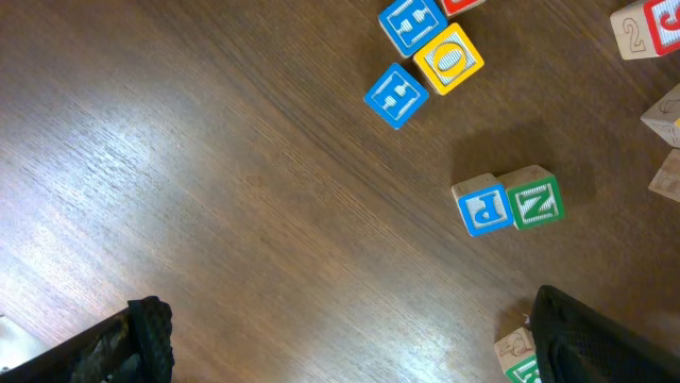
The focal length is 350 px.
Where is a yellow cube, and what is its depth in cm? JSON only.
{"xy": [449, 60], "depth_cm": 20.4}
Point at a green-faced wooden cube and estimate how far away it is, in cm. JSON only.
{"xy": [529, 184], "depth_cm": 21.8}
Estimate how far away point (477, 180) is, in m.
0.243
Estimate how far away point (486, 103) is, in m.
0.236
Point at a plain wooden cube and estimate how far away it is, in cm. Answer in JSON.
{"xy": [660, 117], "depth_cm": 20.8}
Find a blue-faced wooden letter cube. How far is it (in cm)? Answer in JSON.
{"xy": [395, 97], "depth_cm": 21.6}
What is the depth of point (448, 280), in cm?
27.9
